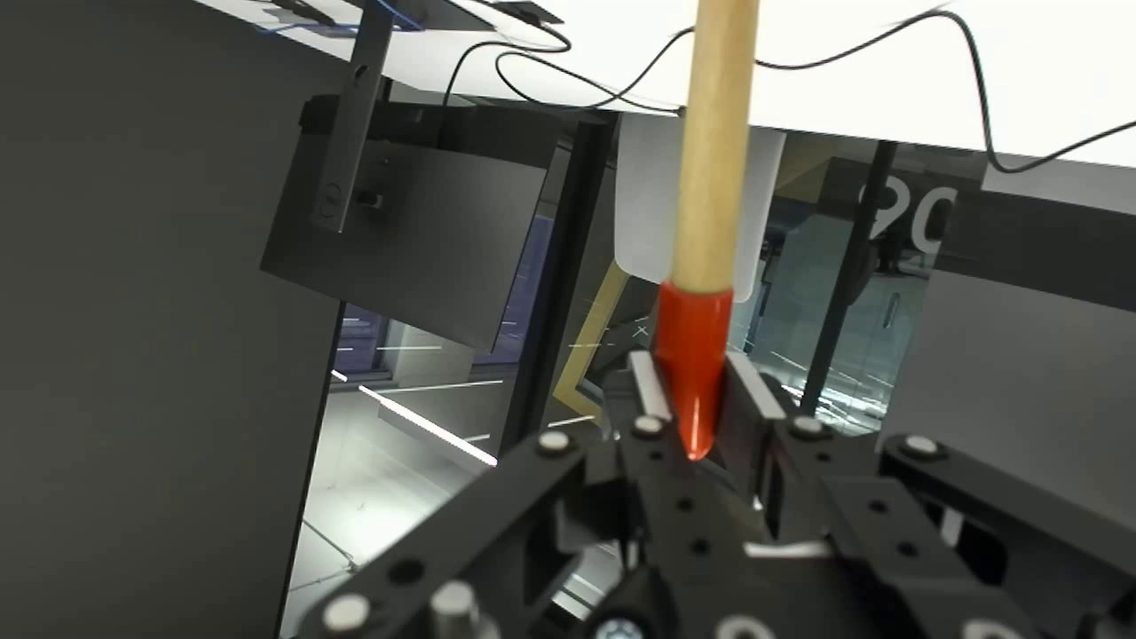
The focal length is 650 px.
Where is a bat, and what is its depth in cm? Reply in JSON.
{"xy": [715, 169], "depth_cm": 15.0}
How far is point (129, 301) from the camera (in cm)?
161.3
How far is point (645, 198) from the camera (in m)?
1.837
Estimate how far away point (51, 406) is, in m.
1.548
